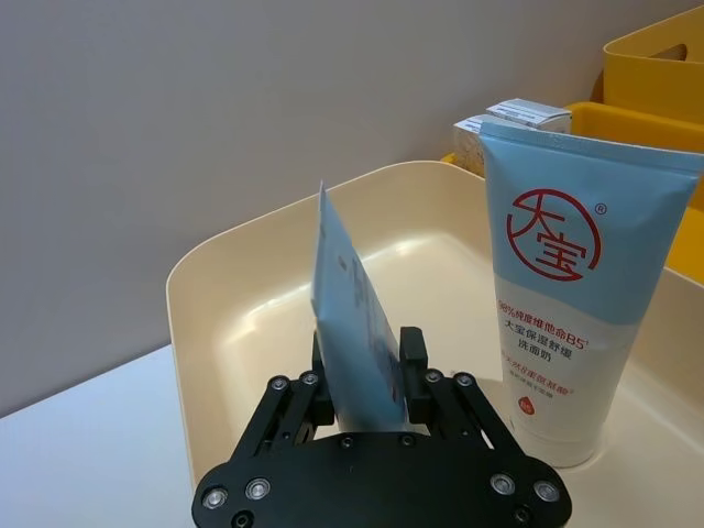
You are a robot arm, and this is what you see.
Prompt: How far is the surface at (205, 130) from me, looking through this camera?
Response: approx. 313 mm

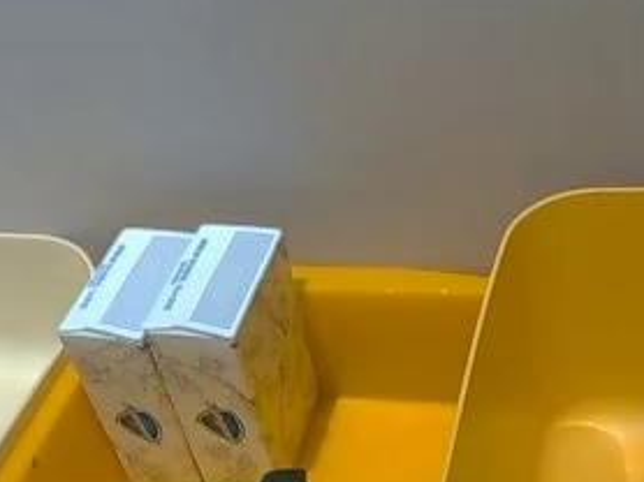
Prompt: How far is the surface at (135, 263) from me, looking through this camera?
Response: approx. 370 mm

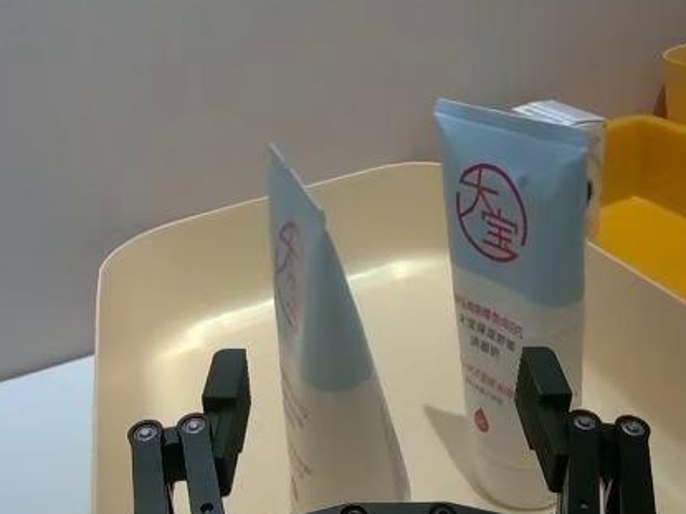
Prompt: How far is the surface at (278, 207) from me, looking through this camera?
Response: approx. 224 mm

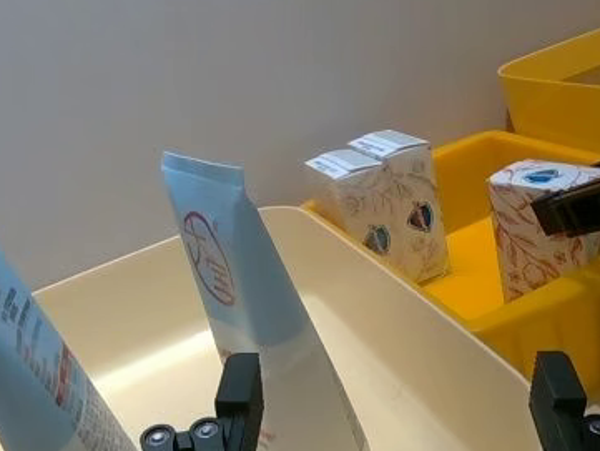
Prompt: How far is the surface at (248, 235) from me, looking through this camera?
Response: approx. 217 mm

